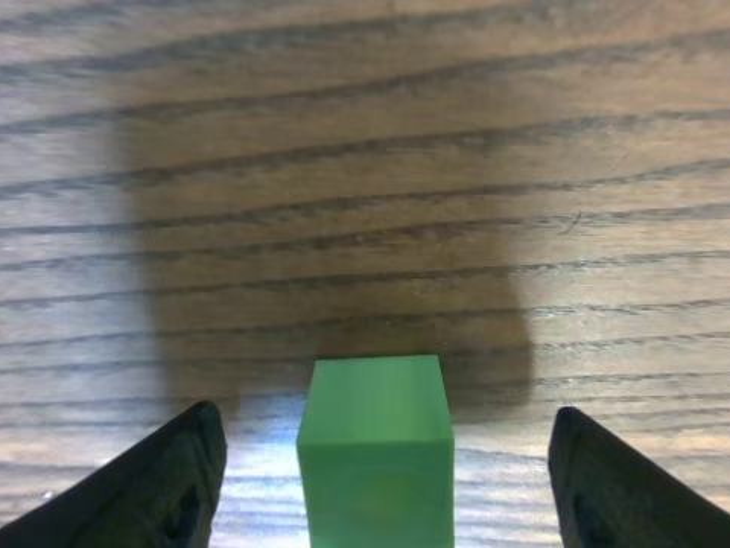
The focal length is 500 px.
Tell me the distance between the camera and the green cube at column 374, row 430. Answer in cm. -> 8.4 cm
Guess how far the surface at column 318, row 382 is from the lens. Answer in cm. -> 9.8 cm
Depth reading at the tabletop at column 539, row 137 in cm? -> 9.2 cm
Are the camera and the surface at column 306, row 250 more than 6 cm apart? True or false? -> True
